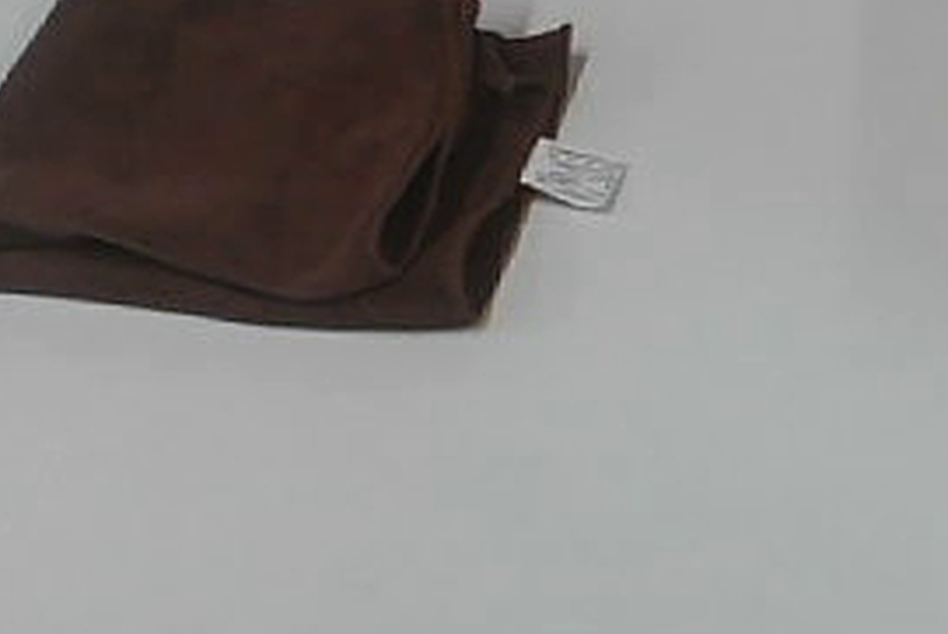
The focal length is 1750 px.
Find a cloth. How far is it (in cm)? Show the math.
Position in the image: (229, 131)
Endpoints: (15, 68), (547, 133)
Apparent span = sqrt((547 - 15)^2 + (133 - 68)^2) = 536 px
True span: about 17.5 cm
Distance = focal length * true span / apparent span = 1750 * 17.5 / 536 = 57.1 cm
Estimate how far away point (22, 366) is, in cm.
50.2
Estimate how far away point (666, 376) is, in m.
0.491
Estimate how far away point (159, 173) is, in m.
0.540
